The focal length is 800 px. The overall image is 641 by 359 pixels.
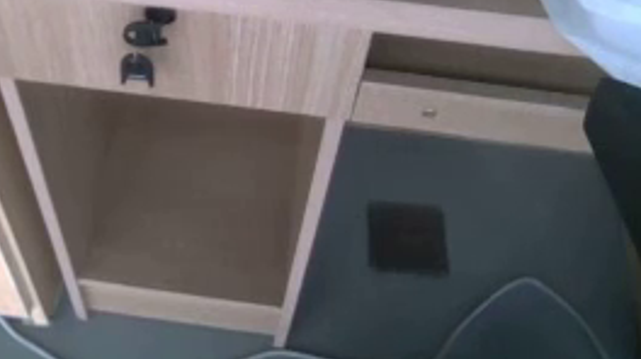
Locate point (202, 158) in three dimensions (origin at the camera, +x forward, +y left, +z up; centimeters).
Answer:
(108.2, 16.1, 2.7)

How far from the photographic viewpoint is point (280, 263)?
3.341 ft

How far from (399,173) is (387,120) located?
2.141ft

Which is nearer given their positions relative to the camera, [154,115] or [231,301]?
[231,301]

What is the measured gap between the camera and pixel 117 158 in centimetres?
106.1

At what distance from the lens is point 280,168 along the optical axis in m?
1.09

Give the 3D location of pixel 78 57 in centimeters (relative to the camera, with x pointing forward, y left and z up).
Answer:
(55.6, 17.4, 8.8)

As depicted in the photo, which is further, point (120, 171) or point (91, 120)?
point (120, 171)

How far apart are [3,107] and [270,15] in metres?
0.31

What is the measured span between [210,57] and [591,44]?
242mm

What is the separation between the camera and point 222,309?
101.2 centimetres

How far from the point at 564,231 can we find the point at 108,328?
68.0 centimetres

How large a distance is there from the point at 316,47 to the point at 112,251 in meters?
0.55

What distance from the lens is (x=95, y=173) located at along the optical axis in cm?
96.0

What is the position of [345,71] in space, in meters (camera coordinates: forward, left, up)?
(0.572, -0.017, 0.076)

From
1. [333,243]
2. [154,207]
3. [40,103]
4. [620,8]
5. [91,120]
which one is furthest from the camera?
[333,243]

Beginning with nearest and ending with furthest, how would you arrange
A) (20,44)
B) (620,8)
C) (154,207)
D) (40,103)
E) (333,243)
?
(620,8), (20,44), (40,103), (154,207), (333,243)

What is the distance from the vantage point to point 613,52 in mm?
490

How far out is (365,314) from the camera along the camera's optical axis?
1137 mm

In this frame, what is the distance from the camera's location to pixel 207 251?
101.1 centimetres

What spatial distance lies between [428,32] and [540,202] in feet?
2.65

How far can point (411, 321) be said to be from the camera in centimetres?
114.0

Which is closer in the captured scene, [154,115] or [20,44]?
[20,44]
